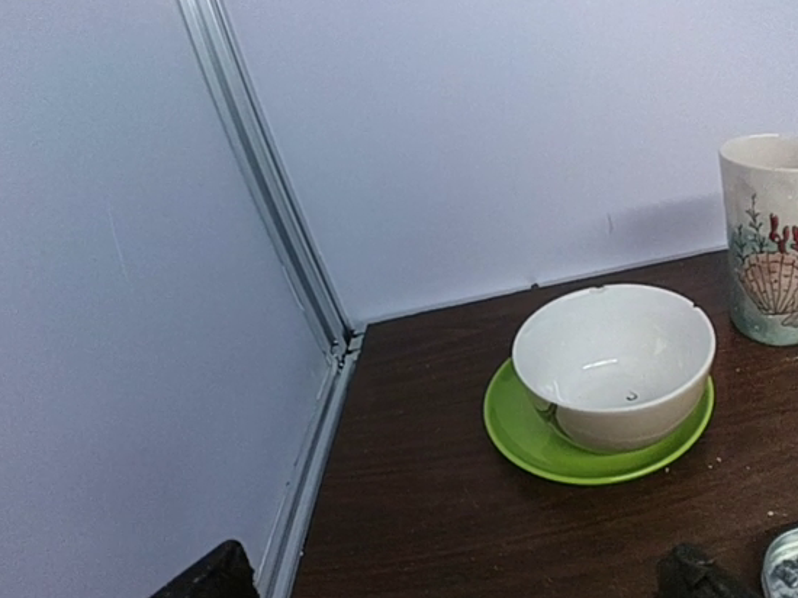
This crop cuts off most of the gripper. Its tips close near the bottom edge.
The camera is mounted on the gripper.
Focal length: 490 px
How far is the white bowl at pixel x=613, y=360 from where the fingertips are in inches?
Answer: approximately 9.7 inches
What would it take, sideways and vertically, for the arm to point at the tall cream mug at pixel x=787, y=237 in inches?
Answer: 8.3 inches to the right, 1.2 inches up
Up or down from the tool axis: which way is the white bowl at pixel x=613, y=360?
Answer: down
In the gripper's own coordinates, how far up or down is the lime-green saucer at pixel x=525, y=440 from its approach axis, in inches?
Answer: 3.9 inches down
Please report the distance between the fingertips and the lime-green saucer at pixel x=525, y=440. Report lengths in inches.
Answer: approximately 8.1 inches
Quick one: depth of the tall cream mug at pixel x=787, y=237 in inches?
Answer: approximately 10.1 inches
